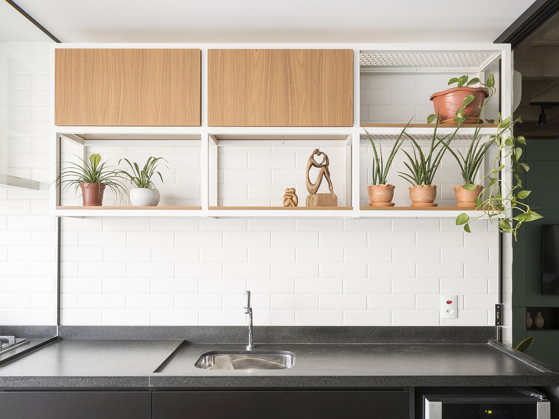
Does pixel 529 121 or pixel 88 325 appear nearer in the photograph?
pixel 88 325

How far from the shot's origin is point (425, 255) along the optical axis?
2.16 meters

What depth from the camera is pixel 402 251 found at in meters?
2.17

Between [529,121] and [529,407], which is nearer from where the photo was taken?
[529,407]

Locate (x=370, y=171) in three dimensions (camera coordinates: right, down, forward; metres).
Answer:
(0.49, -0.20, 2.20)

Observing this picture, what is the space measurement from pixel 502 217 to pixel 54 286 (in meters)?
2.25

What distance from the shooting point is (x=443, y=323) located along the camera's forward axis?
2.15 metres

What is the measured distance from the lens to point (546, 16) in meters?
1.82

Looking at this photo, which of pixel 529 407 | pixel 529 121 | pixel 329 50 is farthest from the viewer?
pixel 529 121

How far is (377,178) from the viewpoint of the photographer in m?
2.08

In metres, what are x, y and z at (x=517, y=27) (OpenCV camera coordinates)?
(1.12, -0.86, 1.93)

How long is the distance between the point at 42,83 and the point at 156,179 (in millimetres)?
705

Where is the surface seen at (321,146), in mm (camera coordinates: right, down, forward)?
(226, -333, 2189)

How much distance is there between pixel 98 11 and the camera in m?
1.89

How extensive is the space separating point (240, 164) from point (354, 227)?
69cm

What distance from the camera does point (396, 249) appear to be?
2169mm

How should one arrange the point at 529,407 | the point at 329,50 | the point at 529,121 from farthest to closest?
the point at 529,121 > the point at 329,50 > the point at 529,407

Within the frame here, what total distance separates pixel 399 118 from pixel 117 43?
1.50 m

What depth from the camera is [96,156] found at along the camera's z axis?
1989mm

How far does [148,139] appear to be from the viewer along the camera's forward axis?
2.12 m

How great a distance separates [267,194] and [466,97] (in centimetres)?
106

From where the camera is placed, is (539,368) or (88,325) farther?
(88,325)

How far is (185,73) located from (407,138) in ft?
3.69
